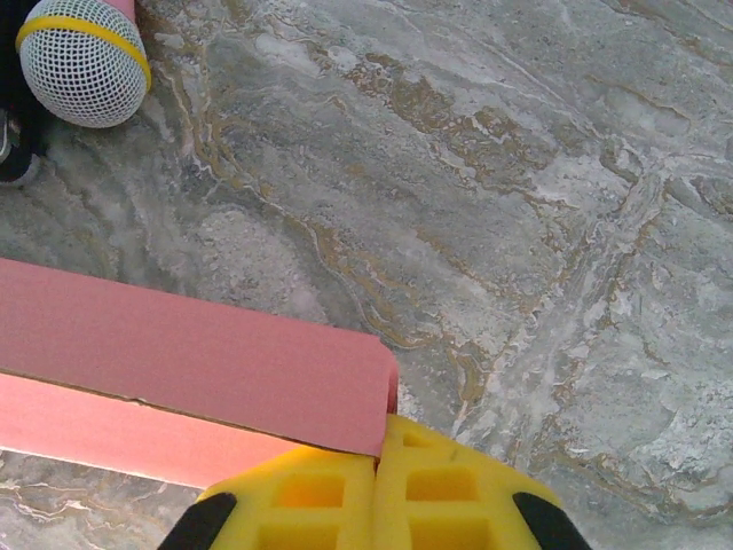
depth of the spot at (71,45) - 18.4 centimeters
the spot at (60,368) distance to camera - 9.2 centimeters
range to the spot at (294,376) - 9.2 centimeters
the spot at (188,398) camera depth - 8.9 centimeters
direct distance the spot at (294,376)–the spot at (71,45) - 18.4 centimeters
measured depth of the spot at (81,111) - 19.8 centimeters
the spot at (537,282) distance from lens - 23.8 centimeters
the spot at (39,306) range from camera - 10.4 centimeters
